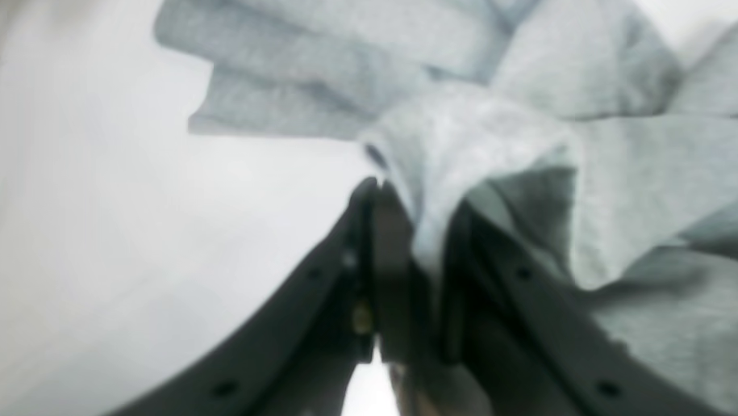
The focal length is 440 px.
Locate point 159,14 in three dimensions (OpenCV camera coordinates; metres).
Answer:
(-0.142, -0.132, 0.330)

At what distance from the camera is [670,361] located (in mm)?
171

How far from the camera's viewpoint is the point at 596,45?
209 millimetres

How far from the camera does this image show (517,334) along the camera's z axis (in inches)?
2.73

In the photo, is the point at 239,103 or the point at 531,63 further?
the point at 239,103

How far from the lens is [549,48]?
0.211m

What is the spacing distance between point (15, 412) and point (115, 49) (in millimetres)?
253

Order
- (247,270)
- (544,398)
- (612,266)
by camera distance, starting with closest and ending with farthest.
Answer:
(544,398)
(612,266)
(247,270)

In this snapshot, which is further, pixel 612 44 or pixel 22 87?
pixel 22 87

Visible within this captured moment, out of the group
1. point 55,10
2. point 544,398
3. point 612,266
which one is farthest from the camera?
point 55,10

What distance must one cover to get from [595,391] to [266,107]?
0.267 meters

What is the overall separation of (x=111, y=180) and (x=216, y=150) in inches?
3.07

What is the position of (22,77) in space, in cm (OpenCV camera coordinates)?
(-26.0, -9.8, 37.2)

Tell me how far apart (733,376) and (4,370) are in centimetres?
41.2

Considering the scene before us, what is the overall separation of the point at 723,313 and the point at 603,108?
10.6cm

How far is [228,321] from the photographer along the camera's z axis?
27.2 centimetres

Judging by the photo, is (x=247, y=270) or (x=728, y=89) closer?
(x=728, y=89)

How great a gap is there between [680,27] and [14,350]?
461mm

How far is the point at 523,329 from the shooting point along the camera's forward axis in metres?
0.068

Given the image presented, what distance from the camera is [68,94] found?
355mm

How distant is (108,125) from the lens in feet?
1.105

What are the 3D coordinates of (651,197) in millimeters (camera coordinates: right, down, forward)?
(125, -5, 183)

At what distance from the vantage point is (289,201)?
28.3 centimetres
